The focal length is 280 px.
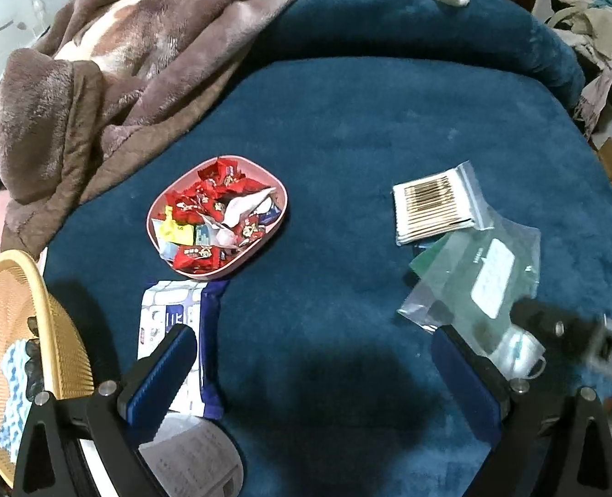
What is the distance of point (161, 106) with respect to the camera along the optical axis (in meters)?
0.354

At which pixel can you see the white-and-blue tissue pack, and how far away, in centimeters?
[166, 308], 23.0 centimeters

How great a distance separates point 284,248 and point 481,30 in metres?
0.602

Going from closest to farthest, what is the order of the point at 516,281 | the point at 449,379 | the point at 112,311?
the point at 449,379 < the point at 516,281 < the point at 112,311

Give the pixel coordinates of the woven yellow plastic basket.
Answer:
[1,308]

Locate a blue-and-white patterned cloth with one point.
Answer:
(13, 381)

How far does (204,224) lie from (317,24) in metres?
0.424

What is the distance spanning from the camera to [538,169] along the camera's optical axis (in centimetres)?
30.5

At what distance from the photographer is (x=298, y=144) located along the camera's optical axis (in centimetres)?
34.4

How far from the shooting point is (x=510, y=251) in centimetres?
22.7

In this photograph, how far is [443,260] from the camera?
0.207 meters

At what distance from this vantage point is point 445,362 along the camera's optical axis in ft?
0.305

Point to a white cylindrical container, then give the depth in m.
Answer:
[199,468], 0.127 m

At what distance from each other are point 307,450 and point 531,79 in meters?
0.842

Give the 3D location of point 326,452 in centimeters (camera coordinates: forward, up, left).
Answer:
(18.6, -16.7, -1.5)

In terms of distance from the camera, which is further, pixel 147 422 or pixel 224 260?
pixel 224 260

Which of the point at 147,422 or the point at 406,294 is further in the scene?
the point at 406,294

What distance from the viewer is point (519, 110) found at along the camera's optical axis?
0.372m

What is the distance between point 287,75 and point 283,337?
432mm

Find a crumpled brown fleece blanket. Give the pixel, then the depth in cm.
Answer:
[112, 56], 31.1 cm

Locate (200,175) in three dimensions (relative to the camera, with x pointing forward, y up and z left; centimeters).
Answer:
(29.4, 8.2, 11.9)

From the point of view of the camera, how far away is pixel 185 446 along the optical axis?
137 mm

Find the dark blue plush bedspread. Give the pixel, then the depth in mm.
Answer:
(363, 134), 345 mm
